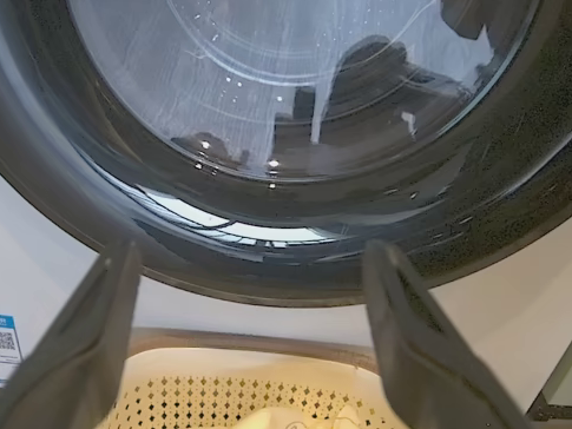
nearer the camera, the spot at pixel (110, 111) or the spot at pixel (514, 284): spot at pixel (110, 111)
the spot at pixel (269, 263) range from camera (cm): 43.0
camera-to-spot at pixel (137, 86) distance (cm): 38.9
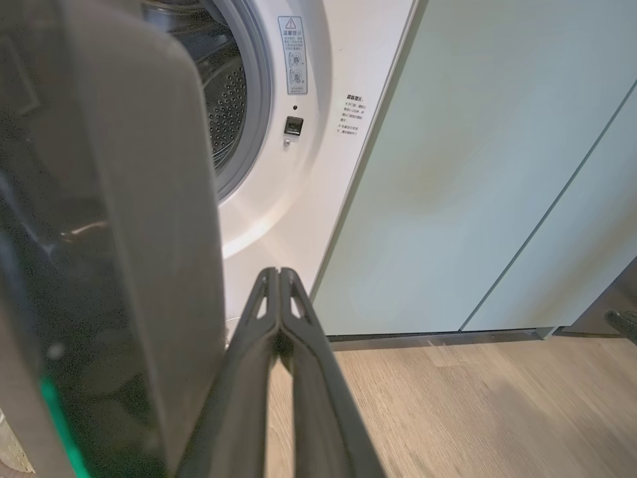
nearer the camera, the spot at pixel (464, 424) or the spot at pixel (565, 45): spot at pixel (565, 45)
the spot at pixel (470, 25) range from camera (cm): 37.7
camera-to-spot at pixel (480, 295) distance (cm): 73.4
